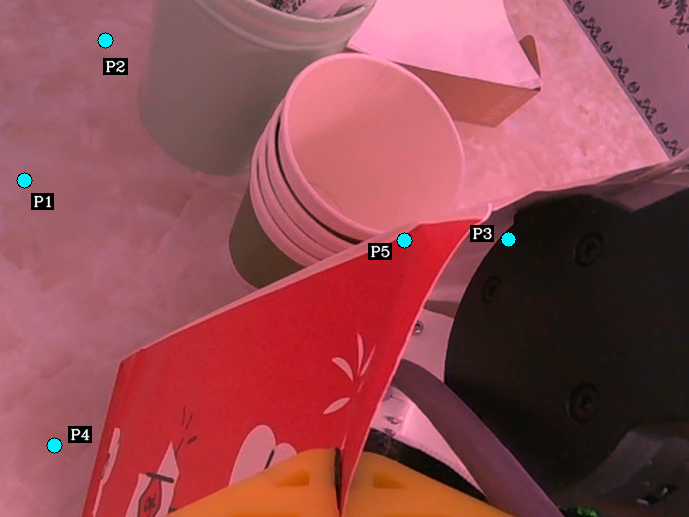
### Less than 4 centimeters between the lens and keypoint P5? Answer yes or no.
No

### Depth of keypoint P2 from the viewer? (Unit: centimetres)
37.6

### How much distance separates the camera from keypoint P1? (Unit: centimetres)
32.6

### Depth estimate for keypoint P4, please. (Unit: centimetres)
29.0

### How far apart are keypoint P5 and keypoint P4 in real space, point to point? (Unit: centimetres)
27.2

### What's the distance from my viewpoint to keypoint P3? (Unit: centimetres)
12.2

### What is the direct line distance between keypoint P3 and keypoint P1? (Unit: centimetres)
30.7

